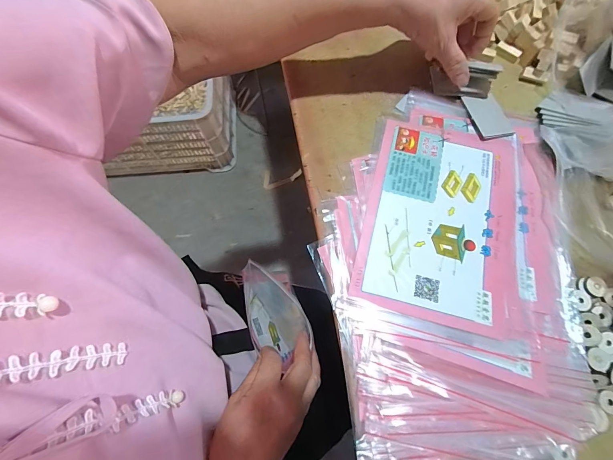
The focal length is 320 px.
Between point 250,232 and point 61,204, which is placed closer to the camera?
point 61,204

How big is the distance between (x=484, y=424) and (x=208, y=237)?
1.011 m

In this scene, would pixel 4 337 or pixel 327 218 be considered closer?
pixel 4 337

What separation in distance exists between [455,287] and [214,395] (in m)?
0.257

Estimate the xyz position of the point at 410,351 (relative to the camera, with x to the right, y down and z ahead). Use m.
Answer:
(0.091, 0.107, 0.277)

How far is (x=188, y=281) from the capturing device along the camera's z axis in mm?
348

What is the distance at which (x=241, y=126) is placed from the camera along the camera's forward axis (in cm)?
126.6

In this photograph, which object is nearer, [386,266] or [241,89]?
[386,266]

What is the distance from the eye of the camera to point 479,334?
0.280m

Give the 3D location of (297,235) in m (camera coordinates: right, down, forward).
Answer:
(-0.033, 0.019, 1.121)

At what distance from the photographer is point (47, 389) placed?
0.194 m

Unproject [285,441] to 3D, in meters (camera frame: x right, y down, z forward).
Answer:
(-0.020, 0.197, 0.293)

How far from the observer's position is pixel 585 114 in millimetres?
345

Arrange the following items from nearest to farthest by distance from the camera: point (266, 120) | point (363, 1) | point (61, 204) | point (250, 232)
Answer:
point (61, 204)
point (363, 1)
point (250, 232)
point (266, 120)

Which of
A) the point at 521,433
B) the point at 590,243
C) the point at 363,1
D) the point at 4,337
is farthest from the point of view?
the point at 590,243

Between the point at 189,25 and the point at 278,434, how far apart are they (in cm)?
37.2

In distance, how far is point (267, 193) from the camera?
3.902ft

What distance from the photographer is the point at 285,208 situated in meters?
1.162

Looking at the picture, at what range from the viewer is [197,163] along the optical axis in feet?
3.816

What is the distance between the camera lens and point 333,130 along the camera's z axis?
14.50 inches

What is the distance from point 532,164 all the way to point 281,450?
392 mm

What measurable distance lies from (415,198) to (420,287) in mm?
94

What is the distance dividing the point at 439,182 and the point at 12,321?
36.8cm
